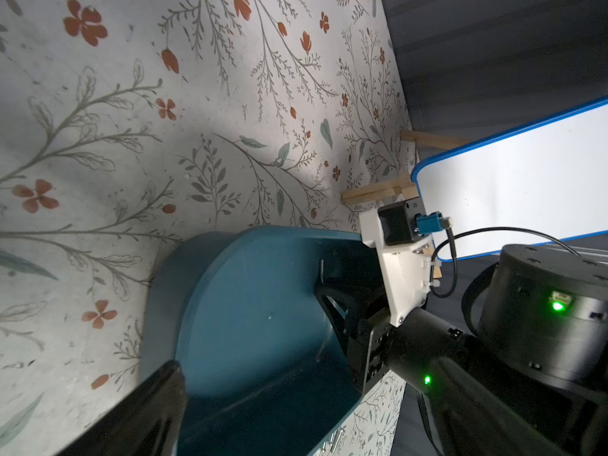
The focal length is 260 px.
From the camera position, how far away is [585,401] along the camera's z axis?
0.147m

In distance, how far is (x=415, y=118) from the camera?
0.530m

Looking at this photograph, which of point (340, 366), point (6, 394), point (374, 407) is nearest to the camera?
point (6, 394)

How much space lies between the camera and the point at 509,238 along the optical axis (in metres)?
0.344

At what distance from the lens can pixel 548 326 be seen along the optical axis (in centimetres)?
14.2

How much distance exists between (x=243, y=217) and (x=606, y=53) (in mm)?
512

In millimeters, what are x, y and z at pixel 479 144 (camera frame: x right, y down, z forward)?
(165, -74, 240)

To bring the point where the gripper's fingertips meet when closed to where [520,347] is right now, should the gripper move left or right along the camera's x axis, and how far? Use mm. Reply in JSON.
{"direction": "right", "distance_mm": 129}

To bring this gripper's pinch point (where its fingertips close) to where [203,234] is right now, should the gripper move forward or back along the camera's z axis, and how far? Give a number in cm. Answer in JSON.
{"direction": "forward", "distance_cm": 8.2}

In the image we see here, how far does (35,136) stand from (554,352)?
0.280m

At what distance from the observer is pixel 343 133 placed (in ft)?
1.019

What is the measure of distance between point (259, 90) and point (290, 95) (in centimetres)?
3.7

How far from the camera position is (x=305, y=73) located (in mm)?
246

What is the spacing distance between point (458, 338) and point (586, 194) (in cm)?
23.5

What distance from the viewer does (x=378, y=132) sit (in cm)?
38.6

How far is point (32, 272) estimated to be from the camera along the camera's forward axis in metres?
0.117

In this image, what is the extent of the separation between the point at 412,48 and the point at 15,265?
52.8 cm

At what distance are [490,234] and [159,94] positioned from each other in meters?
0.393

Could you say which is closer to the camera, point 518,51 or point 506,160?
point 506,160

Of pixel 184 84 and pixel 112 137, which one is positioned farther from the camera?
pixel 184 84

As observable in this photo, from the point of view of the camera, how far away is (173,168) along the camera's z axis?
0.160 m

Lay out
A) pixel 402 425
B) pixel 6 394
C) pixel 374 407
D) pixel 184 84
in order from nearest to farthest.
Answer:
pixel 6 394 < pixel 184 84 < pixel 374 407 < pixel 402 425

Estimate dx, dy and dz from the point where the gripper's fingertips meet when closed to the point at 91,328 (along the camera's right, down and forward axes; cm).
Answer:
(-11.3, 0.0, 4.1)

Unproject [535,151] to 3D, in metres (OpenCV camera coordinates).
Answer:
(0.220, -0.068, 0.242)

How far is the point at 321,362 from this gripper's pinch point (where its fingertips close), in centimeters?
22.9

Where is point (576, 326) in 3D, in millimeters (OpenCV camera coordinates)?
(146, 50, 136)
